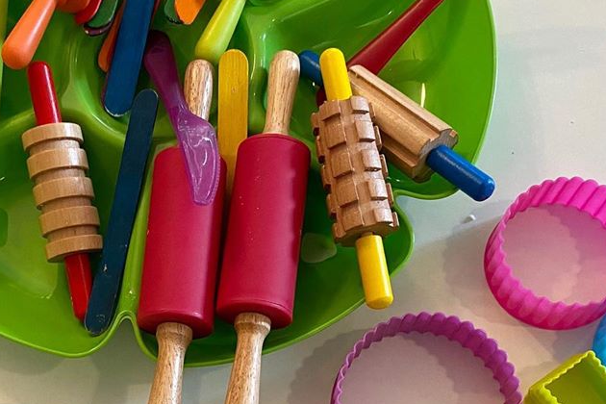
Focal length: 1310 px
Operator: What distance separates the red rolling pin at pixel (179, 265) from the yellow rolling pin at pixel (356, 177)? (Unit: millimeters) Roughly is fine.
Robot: 113
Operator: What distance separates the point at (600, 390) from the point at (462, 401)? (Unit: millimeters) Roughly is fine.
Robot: 85
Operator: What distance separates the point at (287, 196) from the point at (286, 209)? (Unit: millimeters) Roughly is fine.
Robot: 7
